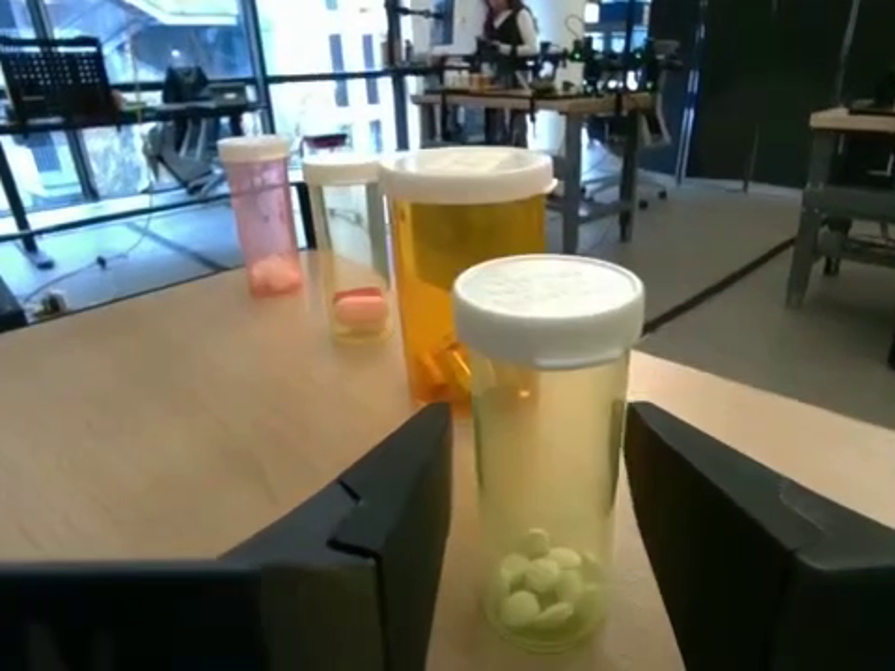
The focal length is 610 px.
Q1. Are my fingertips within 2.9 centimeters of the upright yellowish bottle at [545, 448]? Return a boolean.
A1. true

